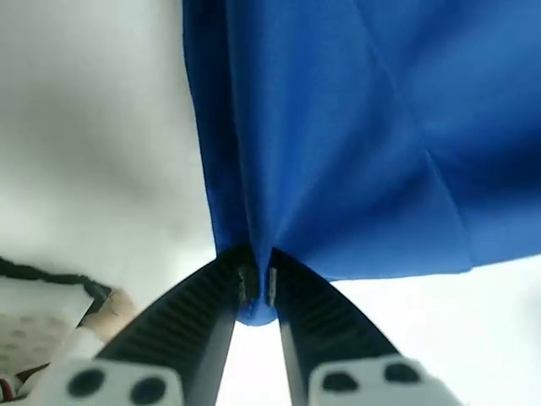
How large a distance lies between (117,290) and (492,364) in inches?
6.63

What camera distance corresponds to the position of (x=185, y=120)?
13.0cm

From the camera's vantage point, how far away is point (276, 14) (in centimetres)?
10.9

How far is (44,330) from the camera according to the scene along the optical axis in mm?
149

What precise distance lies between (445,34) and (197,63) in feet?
0.250

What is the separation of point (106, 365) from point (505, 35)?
0.451ft

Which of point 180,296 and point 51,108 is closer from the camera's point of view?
point 180,296

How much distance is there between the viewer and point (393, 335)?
167 millimetres

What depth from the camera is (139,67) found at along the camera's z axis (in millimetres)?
123

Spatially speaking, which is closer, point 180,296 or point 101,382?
point 101,382

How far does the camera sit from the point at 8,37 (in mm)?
120

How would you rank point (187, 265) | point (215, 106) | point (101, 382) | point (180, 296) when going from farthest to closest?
point (187, 265), point (215, 106), point (180, 296), point (101, 382)

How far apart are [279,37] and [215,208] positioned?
0.062 meters

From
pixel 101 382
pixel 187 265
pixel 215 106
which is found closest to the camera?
pixel 101 382

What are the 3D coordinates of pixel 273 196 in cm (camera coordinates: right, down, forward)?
(-0.2, -0.2, 13.3)

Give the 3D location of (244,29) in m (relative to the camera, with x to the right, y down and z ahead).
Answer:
(-0.010, -0.051, 0.111)

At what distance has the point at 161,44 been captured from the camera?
4.74 inches

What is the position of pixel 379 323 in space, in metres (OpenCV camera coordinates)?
(0.043, 0.052, 0.165)

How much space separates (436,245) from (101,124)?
128 mm

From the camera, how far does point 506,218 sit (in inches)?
5.48

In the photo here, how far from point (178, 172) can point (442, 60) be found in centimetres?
9.5

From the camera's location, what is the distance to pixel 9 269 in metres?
0.156

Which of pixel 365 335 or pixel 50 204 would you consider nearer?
pixel 365 335
